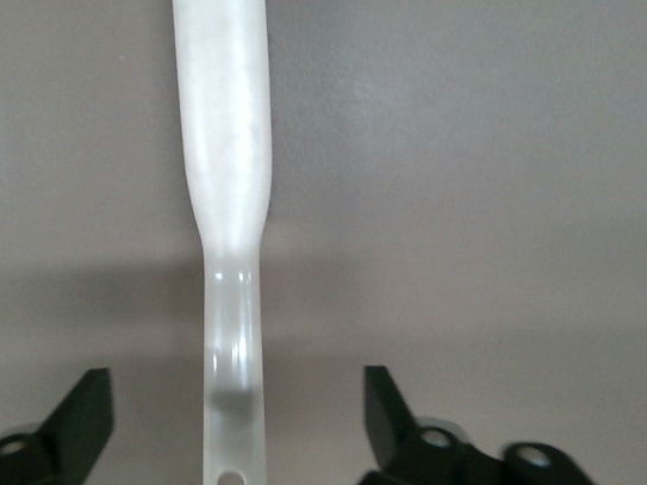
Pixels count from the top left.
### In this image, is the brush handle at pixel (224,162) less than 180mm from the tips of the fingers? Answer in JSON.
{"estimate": true}

